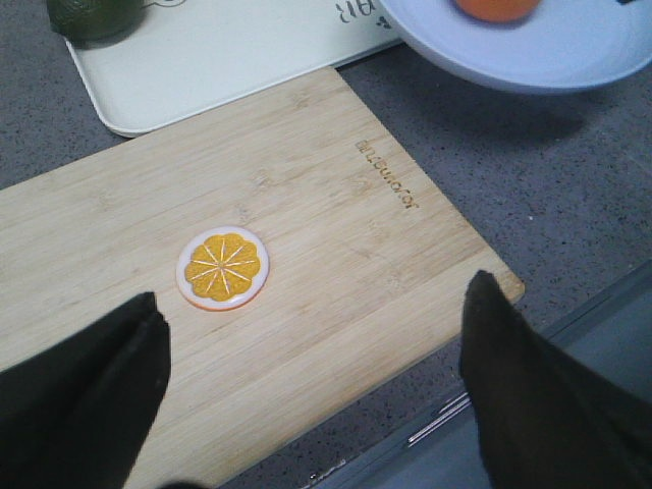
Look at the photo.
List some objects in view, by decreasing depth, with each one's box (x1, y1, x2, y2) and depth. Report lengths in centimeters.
white tray: [67, 0, 399, 138]; 44.7 cm
light blue plate: [382, 0, 652, 94]; 38.6 cm
wooden cutting board: [0, 68, 523, 489]; 32.1 cm
orange slice coaster: [176, 226, 269, 311]; 31.4 cm

